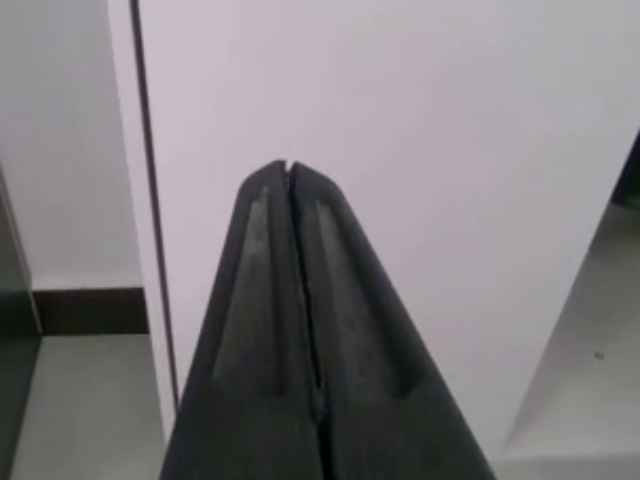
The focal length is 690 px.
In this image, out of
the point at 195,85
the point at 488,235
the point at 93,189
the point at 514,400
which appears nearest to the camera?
the point at 195,85

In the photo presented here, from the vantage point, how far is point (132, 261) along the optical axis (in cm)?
69.6

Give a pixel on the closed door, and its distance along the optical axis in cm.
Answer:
[446, 41], 30.6 cm

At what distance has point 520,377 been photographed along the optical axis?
472mm

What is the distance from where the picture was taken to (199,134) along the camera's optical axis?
0.320 m

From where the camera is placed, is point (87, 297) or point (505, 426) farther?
point (87, 297)

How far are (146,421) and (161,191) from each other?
0.411 m

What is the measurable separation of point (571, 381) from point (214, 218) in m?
0.369

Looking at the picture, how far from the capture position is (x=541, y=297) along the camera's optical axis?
421 mm

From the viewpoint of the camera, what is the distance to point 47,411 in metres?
0.678

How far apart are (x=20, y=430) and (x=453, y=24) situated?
570mm

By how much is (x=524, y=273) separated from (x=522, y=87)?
0.120 meters

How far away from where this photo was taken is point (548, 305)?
0.427m

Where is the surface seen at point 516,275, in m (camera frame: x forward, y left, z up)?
(0.408, -0.106, -0.019)

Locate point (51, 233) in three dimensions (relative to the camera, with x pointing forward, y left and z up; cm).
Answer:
(66.6, 26.6, 0.6)

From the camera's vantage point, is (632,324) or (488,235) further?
(632,324)

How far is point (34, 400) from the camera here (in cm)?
68.3

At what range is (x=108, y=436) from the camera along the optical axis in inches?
26.26
